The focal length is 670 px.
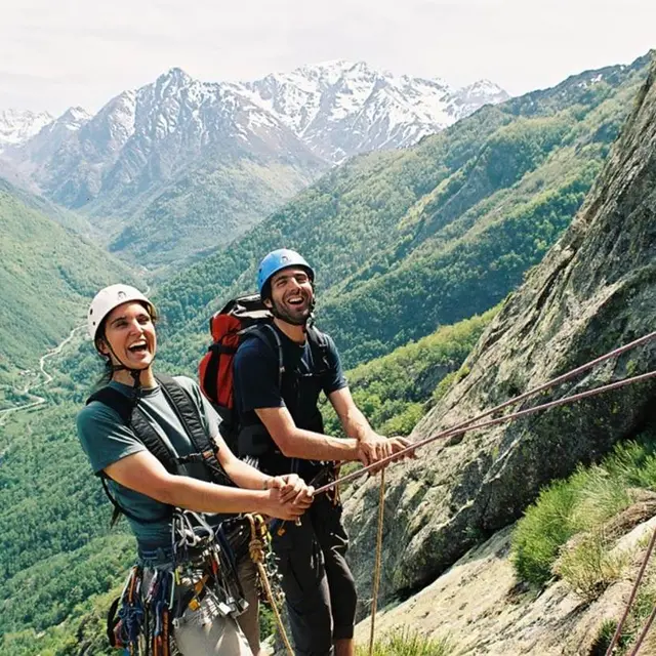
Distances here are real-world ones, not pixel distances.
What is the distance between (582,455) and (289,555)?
342 centimetres

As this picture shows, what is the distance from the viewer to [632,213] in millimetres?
7742

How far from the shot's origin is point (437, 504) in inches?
358

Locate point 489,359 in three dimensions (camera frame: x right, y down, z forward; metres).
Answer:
(2.74, 0.53, 11.32)

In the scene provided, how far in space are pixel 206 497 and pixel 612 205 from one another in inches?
266

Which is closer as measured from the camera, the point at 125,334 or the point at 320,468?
the point at 125,334

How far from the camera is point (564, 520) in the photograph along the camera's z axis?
555 centimetres

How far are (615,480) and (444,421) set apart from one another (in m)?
5.90

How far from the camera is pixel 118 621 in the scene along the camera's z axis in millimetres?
4496

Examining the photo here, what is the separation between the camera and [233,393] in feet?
18.0

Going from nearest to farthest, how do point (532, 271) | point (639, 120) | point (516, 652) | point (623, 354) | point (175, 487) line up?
point (175, 487)
point (516, 652)
point (623, 354)
point (639, 120)
point (532, 271)

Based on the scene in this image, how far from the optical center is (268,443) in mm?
5312

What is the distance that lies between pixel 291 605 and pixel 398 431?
1546 inches

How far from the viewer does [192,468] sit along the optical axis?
4.29m

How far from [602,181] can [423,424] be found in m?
5.70

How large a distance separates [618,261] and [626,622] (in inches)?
190

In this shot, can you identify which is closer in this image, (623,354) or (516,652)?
(516,652)

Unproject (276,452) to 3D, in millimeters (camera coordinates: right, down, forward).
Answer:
(-417, 1003, 5363)

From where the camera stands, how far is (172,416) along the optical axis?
425 cm

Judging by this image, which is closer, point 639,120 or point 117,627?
point 117,627

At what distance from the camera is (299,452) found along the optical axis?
16.5 ft

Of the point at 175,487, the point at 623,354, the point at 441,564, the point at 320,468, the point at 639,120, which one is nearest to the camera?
the point at 175,487

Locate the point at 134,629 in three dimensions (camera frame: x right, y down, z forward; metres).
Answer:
(-1.23, 1.92, 4.24)
